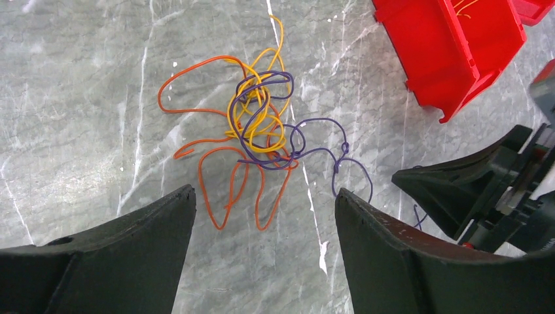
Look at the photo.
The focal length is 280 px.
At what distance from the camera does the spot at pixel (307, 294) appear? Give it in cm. 27.1
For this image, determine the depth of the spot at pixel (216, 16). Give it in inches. 10.0
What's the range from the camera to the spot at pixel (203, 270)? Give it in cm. 23.3
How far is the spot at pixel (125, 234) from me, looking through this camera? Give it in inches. 3.3
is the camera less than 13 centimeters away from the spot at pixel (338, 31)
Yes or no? No.
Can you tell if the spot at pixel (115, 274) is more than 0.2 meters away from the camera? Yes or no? No.
